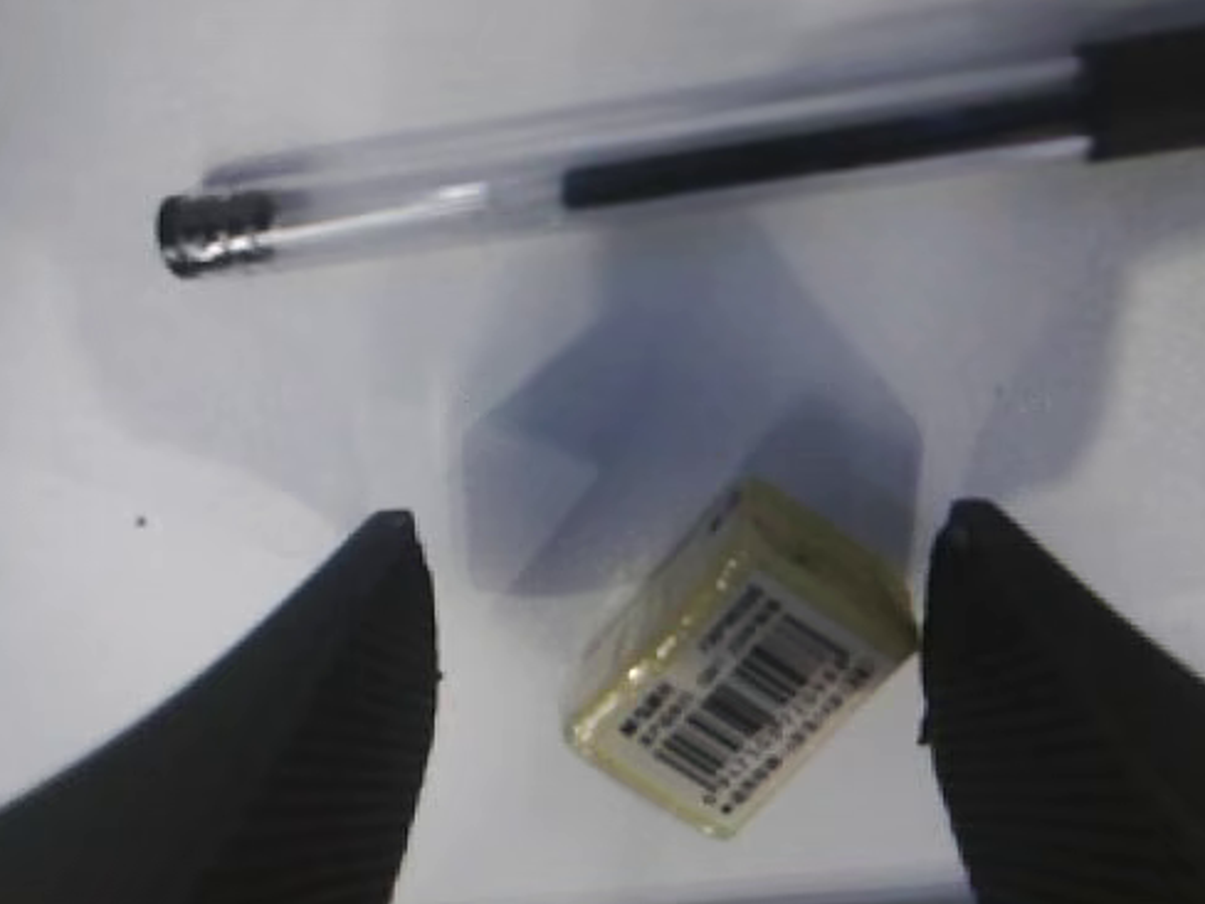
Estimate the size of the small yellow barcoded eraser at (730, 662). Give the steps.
Real span: about 3.5 cm
Endpoints: (615, 780), (854, 537)
Span in the image = sqrt((854 - 615)^2 + (780 - 537)^2) = 341 px
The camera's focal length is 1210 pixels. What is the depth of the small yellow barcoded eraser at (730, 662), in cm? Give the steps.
Depth = focal length * real span / span in the image = 1210 * 3.5 / 341 = 12.4 cm
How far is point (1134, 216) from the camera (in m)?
0.111
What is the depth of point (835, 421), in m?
0.121
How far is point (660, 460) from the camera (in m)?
0.124
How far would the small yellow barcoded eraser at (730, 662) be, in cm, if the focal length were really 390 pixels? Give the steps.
Depth = focal length * real span / span in the image = 390 * 3.5 / 341 = 4.0 cm
